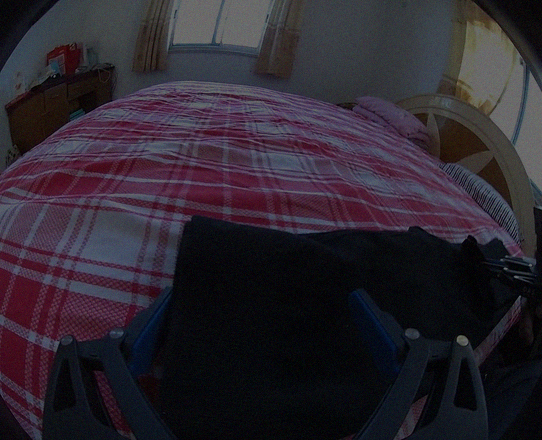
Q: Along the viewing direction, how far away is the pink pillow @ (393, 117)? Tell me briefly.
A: It's about 40 inches away.
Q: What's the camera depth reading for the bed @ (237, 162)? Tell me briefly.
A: 9 inches.
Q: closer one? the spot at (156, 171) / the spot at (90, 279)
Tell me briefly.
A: Going with the spot at (90, 279).
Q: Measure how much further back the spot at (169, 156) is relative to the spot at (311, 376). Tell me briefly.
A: Just about 5 inches.
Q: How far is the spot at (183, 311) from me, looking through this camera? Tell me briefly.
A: I'd say 3 inches.
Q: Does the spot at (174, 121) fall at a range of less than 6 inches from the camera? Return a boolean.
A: False
